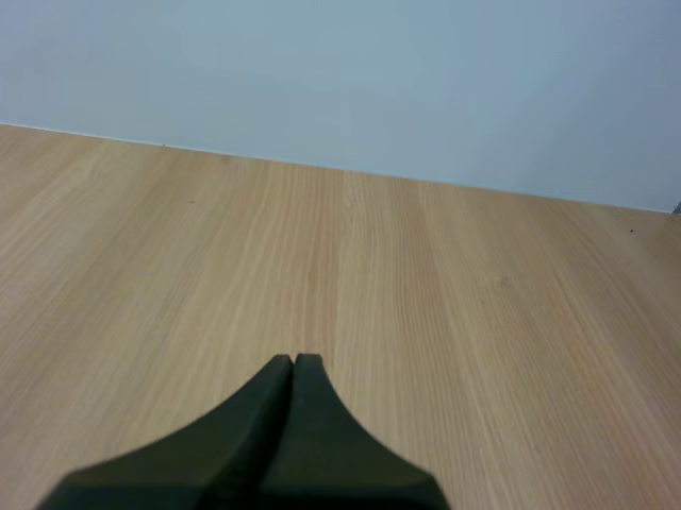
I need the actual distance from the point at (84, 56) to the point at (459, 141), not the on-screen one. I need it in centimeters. Around 38.8cm.
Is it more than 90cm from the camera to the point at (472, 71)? no
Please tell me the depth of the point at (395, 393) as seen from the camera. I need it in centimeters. Looks like 25.0cm.
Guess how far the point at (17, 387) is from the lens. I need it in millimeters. Its depth is about 221mm.
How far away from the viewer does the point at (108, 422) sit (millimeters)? The depth is 213mm.
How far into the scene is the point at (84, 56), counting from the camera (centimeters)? Somewhere near 39.9cm.
